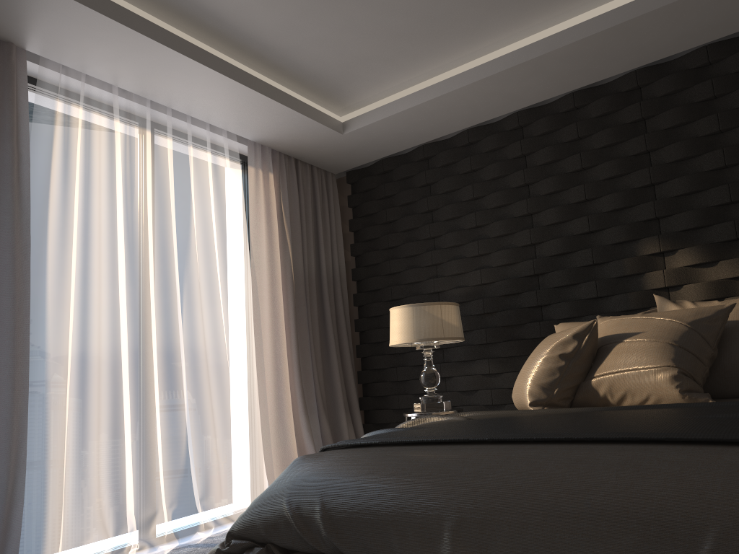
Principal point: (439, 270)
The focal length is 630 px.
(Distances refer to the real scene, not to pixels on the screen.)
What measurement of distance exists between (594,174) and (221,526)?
120 inches

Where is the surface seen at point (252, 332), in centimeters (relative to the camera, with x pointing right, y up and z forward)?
(-123, -41, 417)

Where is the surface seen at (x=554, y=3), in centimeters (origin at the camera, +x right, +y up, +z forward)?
(61, 140, 333)

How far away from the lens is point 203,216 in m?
3.94

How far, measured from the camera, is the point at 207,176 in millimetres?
3979

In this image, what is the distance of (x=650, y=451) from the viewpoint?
5.11 feet

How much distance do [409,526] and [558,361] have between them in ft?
3.90

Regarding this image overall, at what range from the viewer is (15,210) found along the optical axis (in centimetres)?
286

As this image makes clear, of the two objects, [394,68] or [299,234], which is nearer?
[394,68]

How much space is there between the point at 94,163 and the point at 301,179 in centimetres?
167

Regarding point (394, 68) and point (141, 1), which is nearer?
point (141, 1)

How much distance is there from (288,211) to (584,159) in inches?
82.3

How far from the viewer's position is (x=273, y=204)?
443 centimetres

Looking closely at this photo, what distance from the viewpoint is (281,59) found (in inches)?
145

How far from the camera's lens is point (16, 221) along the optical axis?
2.86 m

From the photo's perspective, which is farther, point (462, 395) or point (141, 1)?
point (462, 395)

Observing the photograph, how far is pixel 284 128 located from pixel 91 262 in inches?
60.3

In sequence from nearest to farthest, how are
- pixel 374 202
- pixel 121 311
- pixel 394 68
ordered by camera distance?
1. pixel 121 311
2. pixel 394 68
3. pixel 374 202

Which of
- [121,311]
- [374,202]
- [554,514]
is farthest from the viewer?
[374,202]

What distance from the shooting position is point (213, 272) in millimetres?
3917

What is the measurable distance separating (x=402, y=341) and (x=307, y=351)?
3.43 feet

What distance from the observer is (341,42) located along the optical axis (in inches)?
140

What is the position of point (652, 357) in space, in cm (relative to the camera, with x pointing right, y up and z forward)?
(84, -34, 251)
